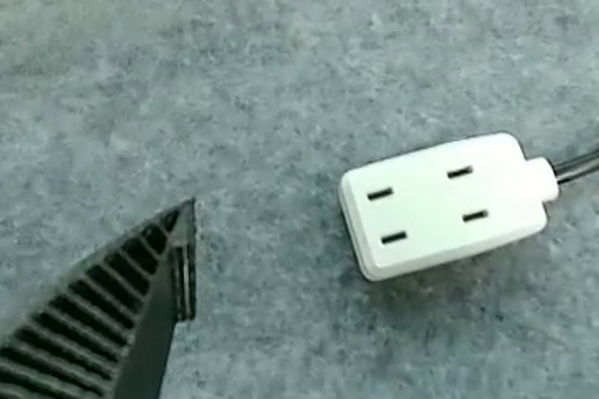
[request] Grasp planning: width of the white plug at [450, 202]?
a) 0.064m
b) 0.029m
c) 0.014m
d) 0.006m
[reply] b
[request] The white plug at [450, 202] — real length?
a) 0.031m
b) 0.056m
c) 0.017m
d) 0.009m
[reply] b
